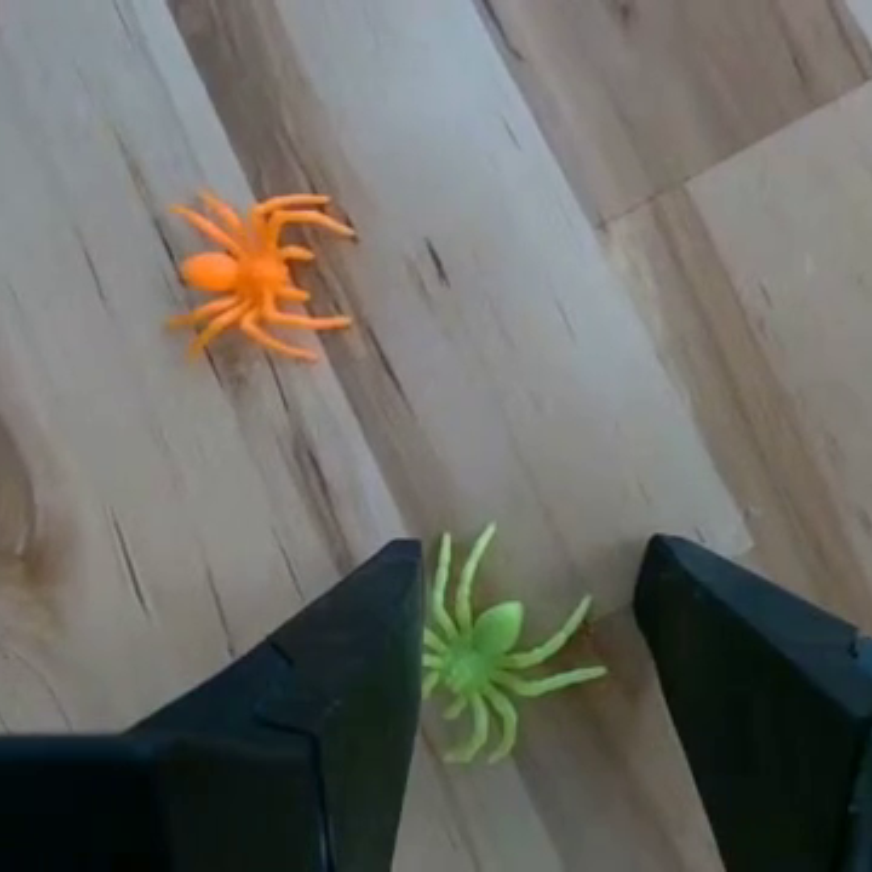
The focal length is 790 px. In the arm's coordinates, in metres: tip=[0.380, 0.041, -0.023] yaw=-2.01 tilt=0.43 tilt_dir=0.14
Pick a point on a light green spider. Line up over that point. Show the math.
Light green spider: pixel (490, 655)
Going straight down, the gripper lands at: (552, 570)
Gap right in the image ~ -0.005 m
Gap up in the image ~ -0.008 m
Image right, in the arm's axes = (cos(yaw), sin(yaw)) = (cos(-2.01), sin(-2.01)) = (-0.425, -0.905)
Image up, in the arm's axes = (-sin(yaw), cos(yaw)) = (0.905, -0.425)
Move = gap right * image right + gap up * image up = -0.005 * (-0.425, -0.905) + (-0.008) * (0.905, -0.425) = (-0.005, 0.008) m
New position = tip + move = (0.380, 0.041) + (-0.005, 0.008) = (0.375, 0.049) m
Distance to move = sqrt((-0.005)**2 + 0.008**2) = 0.009 m
Lined up to begin with (within 0.02 m)? 0.009 < 0.02, so yes
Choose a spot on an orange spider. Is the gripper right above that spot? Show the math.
Orange spider: pixel (255, 274)
Going straight down, the gripper lands at: (552, 570)
Gap right in the image ~ -0.035 m
Gap up in the image ~ 0.039 m
Image right, in the arm's axes = (cos(yaw), sin(yaw)) = (cos(-2.01), sin(-2.01)) = (-0.425, -0.905)
Image up, in the arm's axes = (-sin(yaw), cos(yaw)) = (0.905, -0.425)
Move = gap right * image right + gap up * image up = -0.035 * (-0.425, -0.905) + 0.039 * (0.905, -0.425) = (0.050, 0.015) m
New position = tip + move = (0.380, 0.041) + (0.050, 0.015) = (0.430, 0.056) m
Distance to move = sqrt(0.050**2 + 0.015**2) = 0.052 m
Lined up (within 0.02 m)? 0.052 >= 0.02, so no
